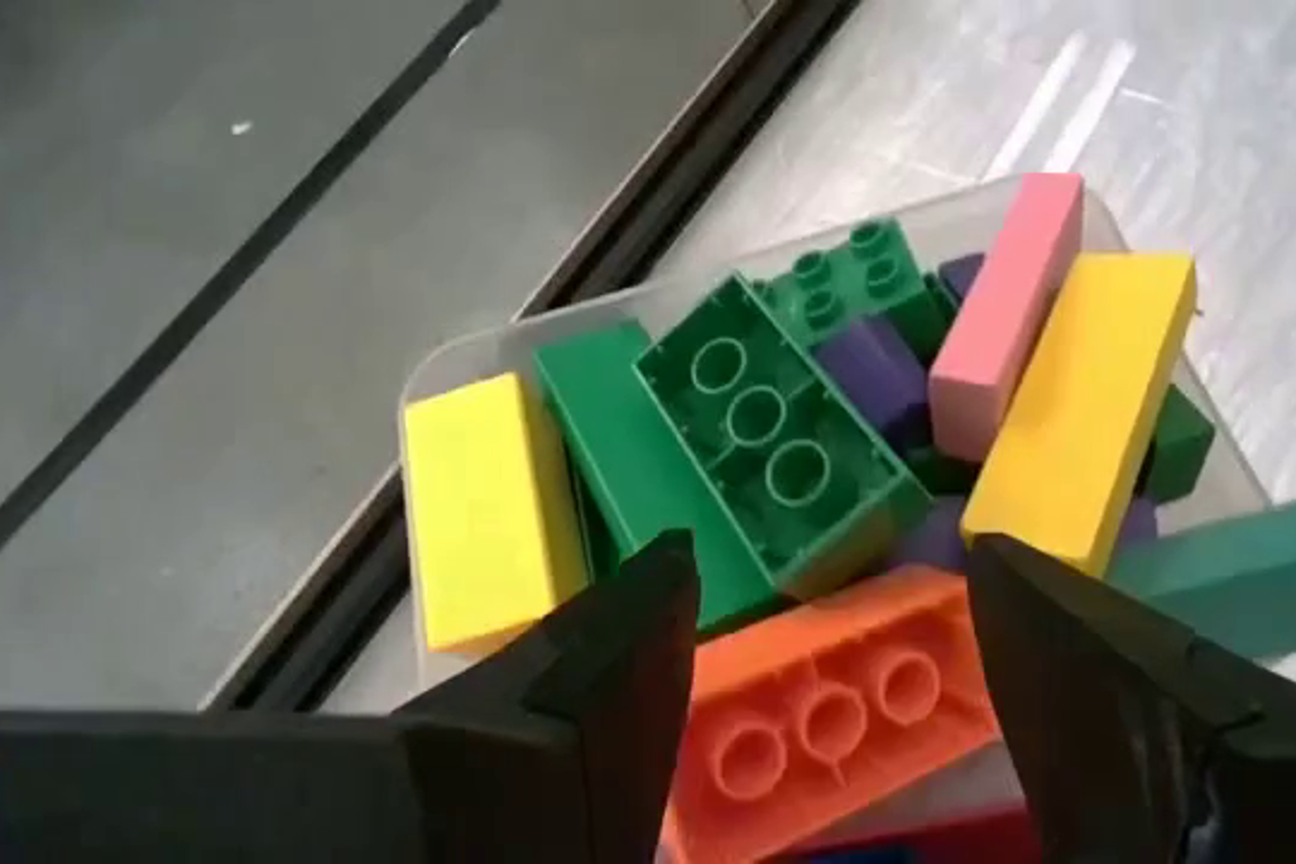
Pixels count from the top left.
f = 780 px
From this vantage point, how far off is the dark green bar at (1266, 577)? The dark green bar at (1266, 577) sits about 13.3 cm away.
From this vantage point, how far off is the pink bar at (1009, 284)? The pink bar at (1009, 284) sits about 16.7 cm away.
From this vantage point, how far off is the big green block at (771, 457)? The big green block at (771, 457) sits about 15.4 cm away.
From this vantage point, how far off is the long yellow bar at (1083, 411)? The long yellow bar at (1083, 411) sits about 15.0 cm away.
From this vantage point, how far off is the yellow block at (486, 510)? The yellow block at (486, 510) sits about 17.4 cm away.
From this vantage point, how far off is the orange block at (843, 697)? The orange block at (843, 697) sits about 13.4 cm away.
